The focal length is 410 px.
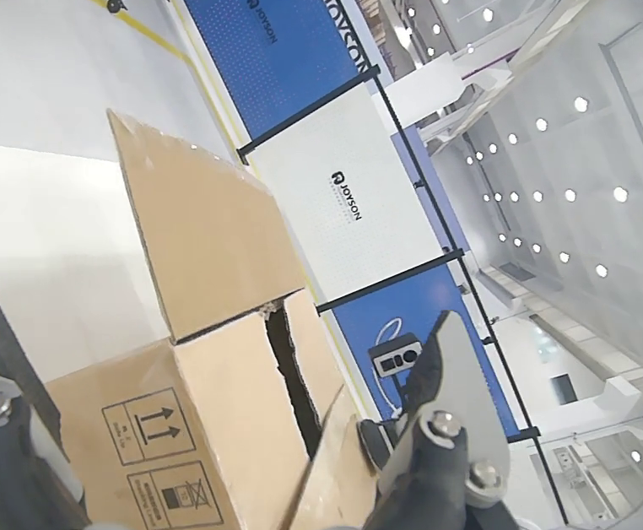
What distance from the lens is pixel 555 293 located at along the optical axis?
22.746 ft

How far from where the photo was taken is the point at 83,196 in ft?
1.279

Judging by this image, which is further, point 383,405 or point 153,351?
point 383,405

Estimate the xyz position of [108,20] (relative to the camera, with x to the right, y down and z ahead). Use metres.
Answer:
(-1.144, -1.356, 2.070)

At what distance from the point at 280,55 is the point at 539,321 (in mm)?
5558

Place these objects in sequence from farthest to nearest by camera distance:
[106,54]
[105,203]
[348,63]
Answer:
[348,63]
[106,54]
[105,203]

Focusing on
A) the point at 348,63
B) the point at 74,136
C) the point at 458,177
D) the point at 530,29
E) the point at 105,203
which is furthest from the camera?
the point at 458,177

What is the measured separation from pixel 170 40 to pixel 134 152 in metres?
3.247

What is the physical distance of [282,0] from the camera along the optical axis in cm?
294.8

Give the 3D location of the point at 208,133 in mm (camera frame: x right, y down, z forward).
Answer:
(-777, -917, 2771)

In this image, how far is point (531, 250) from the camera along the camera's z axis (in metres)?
7.188

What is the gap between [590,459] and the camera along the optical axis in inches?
222.69

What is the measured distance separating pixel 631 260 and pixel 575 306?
110.5cm

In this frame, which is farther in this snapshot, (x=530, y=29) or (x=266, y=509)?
(x=530, y=29)

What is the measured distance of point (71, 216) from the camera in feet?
1.180

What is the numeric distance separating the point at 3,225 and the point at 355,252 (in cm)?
285.9

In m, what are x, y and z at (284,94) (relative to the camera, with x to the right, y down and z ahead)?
(-0.268, -1.245, 3.036)

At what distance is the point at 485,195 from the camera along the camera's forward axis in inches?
282.06

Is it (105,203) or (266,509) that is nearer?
(266,509)

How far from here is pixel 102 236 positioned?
0.393 metres

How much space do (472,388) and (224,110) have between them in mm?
3355

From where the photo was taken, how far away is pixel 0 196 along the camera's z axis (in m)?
0.289

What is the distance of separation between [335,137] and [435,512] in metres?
3.083
